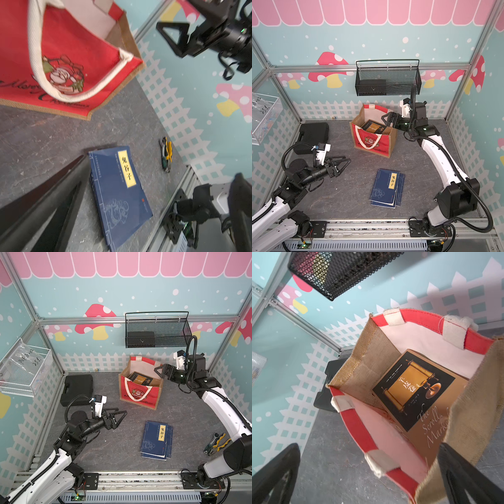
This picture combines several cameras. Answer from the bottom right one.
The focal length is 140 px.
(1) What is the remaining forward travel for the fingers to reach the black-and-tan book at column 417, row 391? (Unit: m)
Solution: 0.193 meters
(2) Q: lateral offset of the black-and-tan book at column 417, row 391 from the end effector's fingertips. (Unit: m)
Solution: right 0.101 meters
